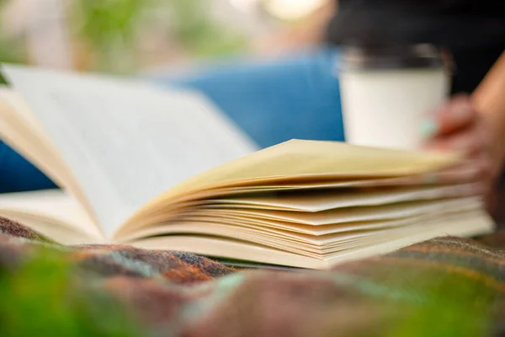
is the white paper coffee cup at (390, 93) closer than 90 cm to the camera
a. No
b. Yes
b. Yes
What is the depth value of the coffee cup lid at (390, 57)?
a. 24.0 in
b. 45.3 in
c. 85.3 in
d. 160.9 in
a. 24.0 in
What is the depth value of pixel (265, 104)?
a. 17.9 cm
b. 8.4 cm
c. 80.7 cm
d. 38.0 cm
c. 80.7 cm
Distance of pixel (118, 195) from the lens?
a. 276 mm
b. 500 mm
b. 500 mm
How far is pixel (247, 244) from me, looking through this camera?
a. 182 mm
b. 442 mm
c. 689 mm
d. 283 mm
b. 442 mm
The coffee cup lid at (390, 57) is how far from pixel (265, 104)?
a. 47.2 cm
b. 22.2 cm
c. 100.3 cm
b. 22.2 cm
